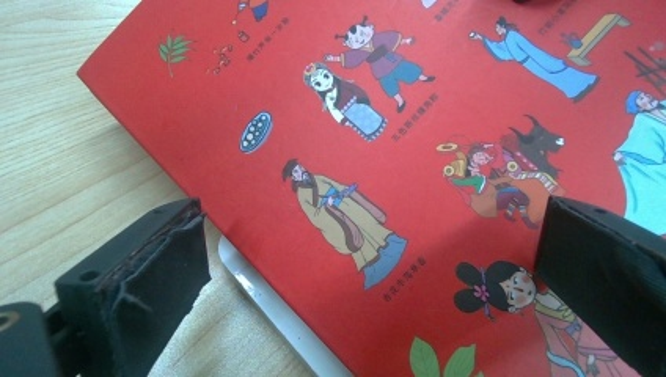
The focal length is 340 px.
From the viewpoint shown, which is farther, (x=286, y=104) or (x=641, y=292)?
(x=286, y=104)

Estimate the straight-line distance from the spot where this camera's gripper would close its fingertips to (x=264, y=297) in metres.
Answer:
0.048

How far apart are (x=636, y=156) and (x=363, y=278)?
8.1 cm

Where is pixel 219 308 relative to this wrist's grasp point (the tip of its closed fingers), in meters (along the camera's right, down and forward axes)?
(-0.049, 0.034, 0.005)

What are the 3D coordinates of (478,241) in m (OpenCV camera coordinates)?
(0.039, 0.014, 0.092)

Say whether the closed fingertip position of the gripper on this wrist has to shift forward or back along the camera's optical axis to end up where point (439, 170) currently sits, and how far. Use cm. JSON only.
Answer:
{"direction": "back", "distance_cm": 1.7}

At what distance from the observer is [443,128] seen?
3.86 inches

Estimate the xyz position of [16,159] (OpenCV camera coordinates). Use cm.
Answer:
(-12.2, -1.1, 13.1)

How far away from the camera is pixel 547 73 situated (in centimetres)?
9.7

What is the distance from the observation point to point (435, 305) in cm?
9.1

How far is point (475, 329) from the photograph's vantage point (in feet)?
0.292

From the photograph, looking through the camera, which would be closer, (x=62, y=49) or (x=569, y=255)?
(x=569, y=255)

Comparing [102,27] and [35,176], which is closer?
[35,176]

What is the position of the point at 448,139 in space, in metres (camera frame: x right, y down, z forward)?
(0.033, -0.014, 0.097)

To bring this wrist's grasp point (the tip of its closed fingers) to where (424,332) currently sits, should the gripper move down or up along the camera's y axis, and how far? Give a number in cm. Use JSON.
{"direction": "down", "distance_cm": 3.1}

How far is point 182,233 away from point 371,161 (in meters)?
0.053

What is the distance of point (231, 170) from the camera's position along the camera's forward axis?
0.105 m

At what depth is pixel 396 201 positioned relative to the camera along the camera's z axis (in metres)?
0.097

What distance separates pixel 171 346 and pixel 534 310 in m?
0.108

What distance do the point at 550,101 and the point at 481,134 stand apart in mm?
22

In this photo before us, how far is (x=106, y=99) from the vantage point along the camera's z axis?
12.0 centimetres

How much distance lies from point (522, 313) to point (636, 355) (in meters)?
0.026

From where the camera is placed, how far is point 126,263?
0.201 ft

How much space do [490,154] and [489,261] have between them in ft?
0.097

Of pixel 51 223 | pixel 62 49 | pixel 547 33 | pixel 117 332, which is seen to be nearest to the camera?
pixel 117 332

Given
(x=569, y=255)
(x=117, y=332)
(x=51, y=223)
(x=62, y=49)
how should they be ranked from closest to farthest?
(x=117, y=332)
(x=569, y=255)
(x=51, y=223)
(x=62, y=49)

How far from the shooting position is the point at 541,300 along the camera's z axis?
0.088 metres
